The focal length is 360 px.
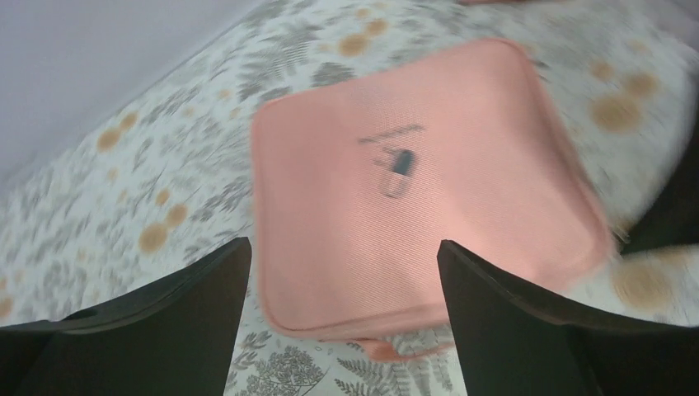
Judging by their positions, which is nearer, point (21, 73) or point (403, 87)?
point (403, 87)

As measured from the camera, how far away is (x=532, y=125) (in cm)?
26.8

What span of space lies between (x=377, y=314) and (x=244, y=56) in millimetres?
442

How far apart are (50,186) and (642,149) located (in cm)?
74.5

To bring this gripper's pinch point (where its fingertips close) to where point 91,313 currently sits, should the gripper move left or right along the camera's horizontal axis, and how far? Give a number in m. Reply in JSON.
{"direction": "left", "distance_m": 0.053}

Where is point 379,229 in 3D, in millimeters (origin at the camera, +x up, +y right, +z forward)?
(-20, 20, 256)

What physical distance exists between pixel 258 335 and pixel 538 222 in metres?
0.278

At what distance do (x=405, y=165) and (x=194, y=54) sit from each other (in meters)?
0.451

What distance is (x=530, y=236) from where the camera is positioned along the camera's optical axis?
0.232 meters

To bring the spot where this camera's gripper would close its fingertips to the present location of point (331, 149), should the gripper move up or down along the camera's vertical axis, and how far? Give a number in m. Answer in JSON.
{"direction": "up", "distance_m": 0.062}

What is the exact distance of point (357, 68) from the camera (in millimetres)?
459

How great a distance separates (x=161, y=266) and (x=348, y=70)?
1.098ft

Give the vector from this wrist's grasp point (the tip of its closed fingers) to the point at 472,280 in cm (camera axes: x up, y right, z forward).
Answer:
(-0.5, 3.9, -4.1)

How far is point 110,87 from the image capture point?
538 mm

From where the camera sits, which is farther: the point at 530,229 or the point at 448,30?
the point at 448,30

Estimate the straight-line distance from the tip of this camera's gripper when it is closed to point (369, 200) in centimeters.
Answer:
11.9

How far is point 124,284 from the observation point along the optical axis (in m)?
0.419

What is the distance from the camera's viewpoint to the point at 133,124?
0.523m

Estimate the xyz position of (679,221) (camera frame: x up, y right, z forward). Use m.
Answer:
(-0.011, 0.191, 0.204)

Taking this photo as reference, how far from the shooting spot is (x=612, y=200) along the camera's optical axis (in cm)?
32.5

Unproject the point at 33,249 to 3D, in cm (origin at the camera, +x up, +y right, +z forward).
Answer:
(-6.5, -43.1, 47.6)

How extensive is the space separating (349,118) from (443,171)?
0.093 meters

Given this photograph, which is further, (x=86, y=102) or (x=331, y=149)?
(x=86, y=102)

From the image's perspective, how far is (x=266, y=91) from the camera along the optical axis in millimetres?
483

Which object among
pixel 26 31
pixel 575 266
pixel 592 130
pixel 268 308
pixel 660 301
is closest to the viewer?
pixel 575 266

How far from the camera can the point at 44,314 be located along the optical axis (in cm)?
42.9

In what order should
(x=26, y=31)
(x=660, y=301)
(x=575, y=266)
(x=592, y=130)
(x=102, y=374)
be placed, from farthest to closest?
(x=26, y=31), (x=592, y=130), (x=660, y=301), (x=575, y=266), (x=102, y=374)
